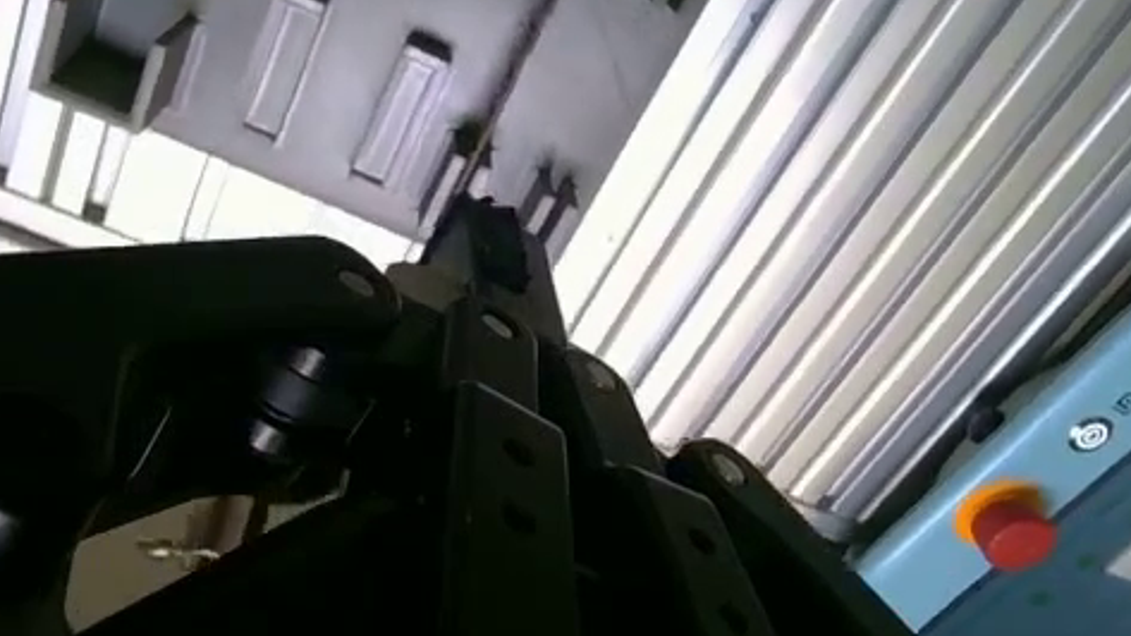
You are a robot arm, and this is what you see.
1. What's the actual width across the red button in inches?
1.2
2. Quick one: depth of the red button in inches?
14.9
